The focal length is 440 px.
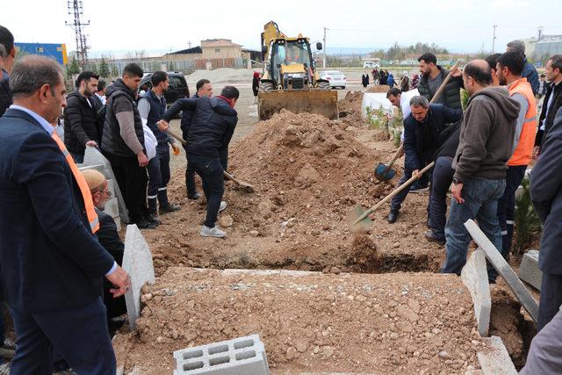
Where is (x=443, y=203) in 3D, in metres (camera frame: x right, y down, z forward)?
(1.65, 0.16, 4.42)

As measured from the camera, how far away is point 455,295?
3047mm

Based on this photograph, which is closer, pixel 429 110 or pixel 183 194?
pixel 429 110

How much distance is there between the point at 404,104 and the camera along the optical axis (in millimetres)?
5562

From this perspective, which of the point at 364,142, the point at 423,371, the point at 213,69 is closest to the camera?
the point at 423,371

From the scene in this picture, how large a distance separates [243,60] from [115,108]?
5374 cm

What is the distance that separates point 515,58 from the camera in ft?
12.5

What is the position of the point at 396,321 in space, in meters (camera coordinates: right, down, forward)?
(0.77, 0.89, 2.89)

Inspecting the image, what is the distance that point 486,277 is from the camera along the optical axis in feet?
9.23

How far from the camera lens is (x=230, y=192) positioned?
20.5 feet

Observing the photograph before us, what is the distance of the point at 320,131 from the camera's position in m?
7.46

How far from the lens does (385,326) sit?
2.87 m

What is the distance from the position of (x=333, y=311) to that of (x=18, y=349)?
1839 millimetres

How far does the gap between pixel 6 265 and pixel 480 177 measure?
10.3ft

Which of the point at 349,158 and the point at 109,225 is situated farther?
the point at 349,158

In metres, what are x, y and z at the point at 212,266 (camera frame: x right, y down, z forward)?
(-0.75, 0.87, 4.81)

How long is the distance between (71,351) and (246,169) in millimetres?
4969

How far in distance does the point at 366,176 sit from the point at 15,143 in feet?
17.5

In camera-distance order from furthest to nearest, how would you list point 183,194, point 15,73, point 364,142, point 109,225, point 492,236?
point 364,142
point 183,194
point 492,236
point 109,225
point 15,73

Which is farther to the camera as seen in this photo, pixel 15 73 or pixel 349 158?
pixel 349 158

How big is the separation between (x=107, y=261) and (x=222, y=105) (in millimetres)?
3263

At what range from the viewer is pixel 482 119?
313cm

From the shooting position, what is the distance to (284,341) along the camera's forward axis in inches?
110
